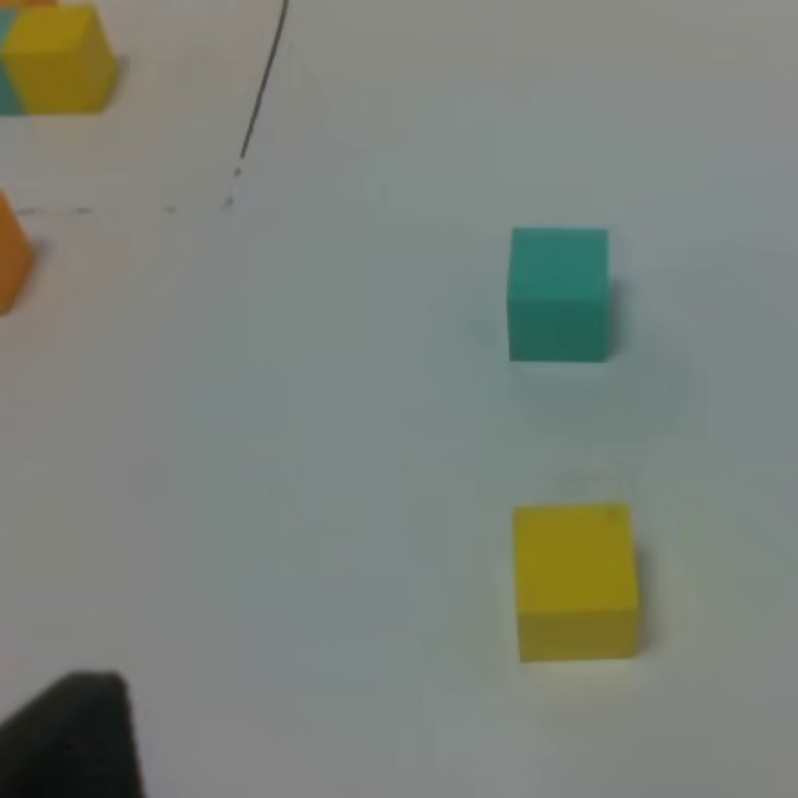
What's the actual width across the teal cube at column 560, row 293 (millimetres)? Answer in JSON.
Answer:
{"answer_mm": 41}
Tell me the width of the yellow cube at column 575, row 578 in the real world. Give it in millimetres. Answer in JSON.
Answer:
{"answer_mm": 40}
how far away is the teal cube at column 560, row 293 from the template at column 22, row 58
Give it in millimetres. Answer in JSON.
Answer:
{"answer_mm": 308}
